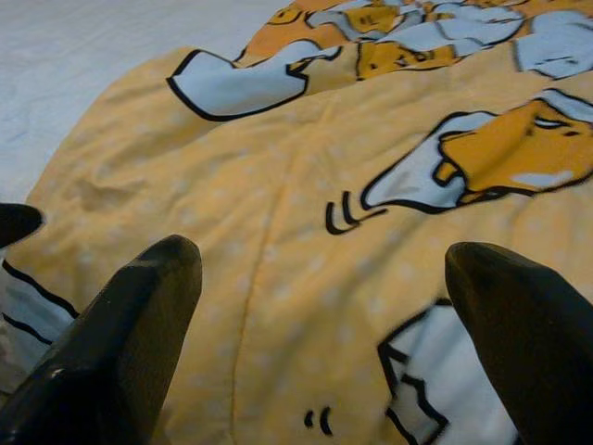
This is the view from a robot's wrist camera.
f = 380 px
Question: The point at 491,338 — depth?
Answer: Its depth is about 84 mm.

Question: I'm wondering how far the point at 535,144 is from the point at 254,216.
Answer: Just about 239 mm.

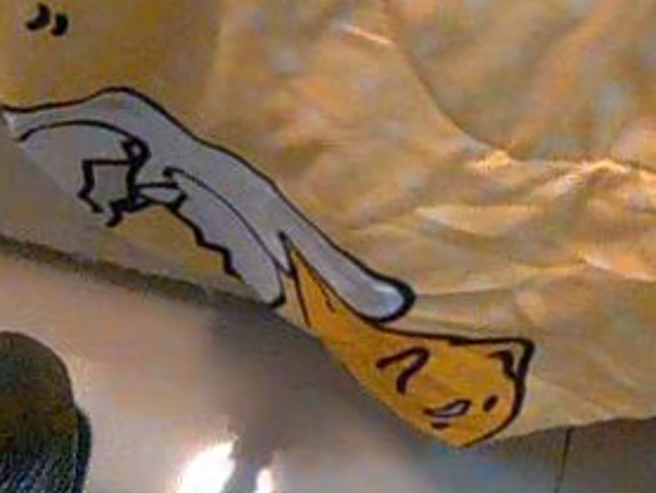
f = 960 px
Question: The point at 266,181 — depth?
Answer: Its depth is about 422 mm.

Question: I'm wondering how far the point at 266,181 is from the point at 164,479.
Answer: Just about 385 mm.

